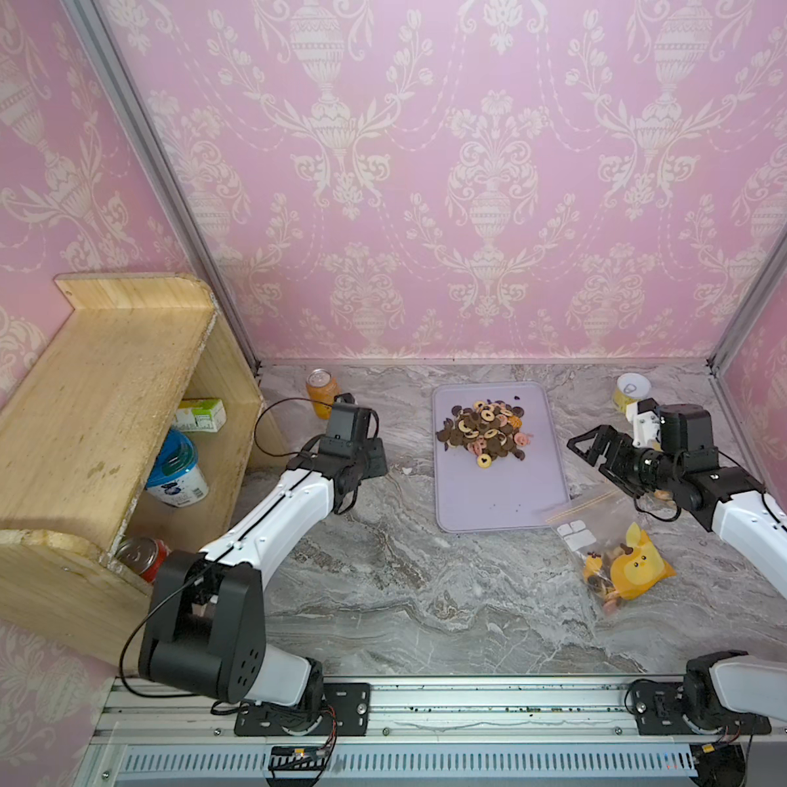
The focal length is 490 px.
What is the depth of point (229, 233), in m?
0.991
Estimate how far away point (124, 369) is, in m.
0.634
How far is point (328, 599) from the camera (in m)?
0.866
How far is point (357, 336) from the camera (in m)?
1.200
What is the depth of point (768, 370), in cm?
107.6
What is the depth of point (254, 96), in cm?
80.2
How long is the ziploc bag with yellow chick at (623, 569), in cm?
14.7
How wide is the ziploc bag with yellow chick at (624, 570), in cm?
9.7
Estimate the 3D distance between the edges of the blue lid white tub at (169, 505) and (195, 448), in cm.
10.2
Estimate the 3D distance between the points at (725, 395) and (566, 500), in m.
0.567
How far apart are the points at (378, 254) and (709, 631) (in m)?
0.947
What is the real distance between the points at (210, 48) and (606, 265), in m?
0.803
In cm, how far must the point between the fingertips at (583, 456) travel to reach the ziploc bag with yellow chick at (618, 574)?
21.2
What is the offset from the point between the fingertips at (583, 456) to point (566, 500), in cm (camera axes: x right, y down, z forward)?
-0.1, 10.0, 13.1
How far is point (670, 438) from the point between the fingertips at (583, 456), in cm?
19.4
